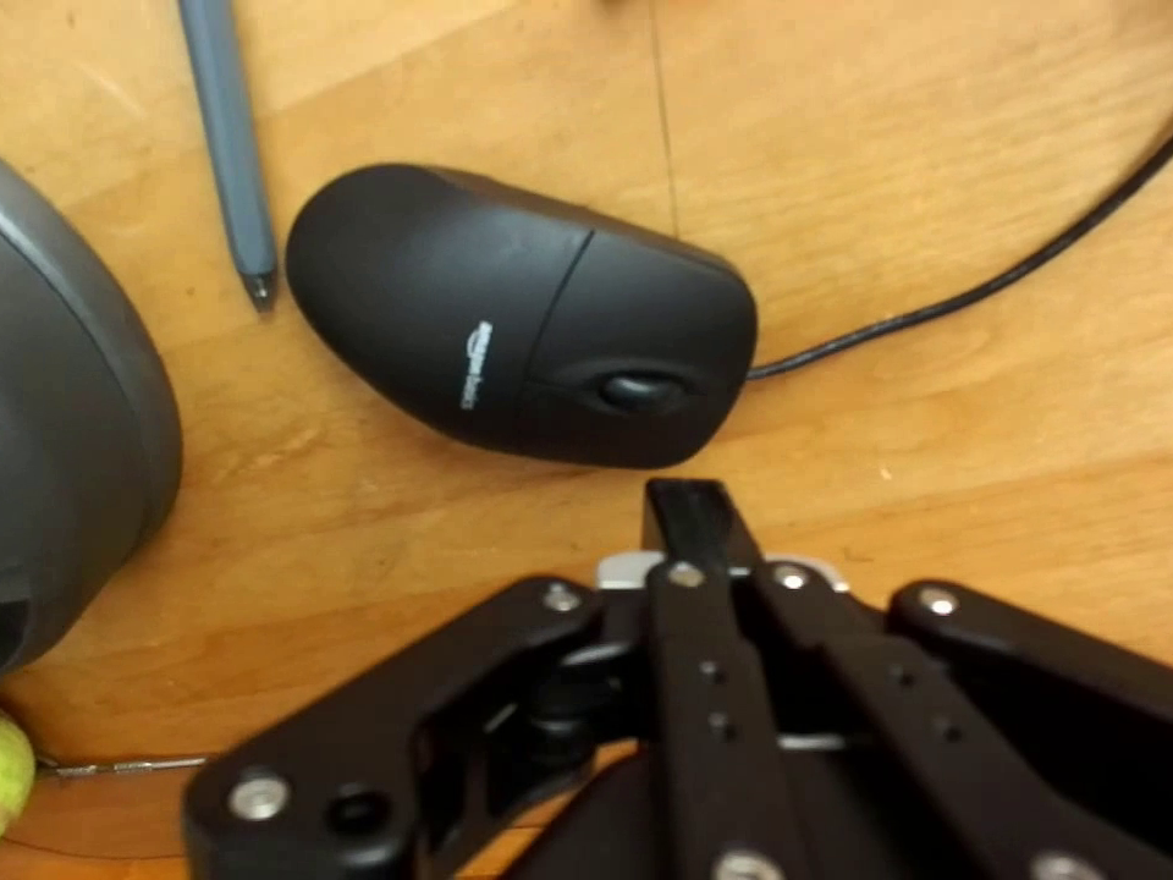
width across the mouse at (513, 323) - 0.058m
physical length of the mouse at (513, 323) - 0.105m
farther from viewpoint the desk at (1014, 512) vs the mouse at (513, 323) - the desk
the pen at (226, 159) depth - 0.193m
